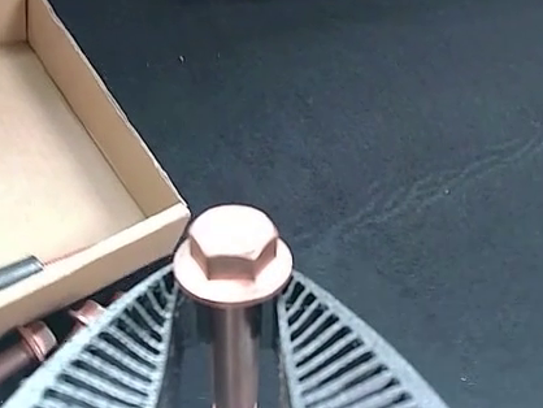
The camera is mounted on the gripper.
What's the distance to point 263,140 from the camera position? Its depth is about 13.8 in.
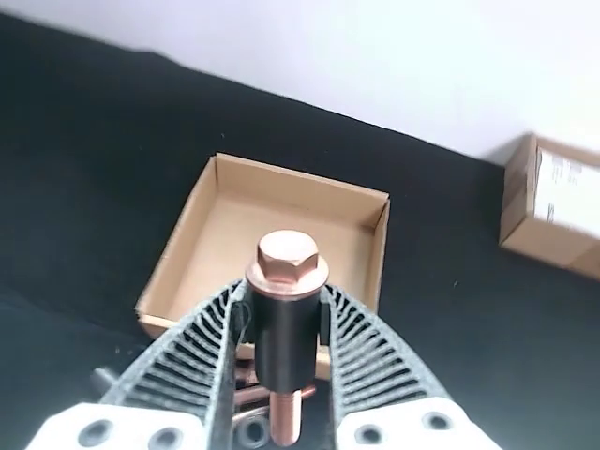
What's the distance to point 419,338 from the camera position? Its depth is about 13.4 in.
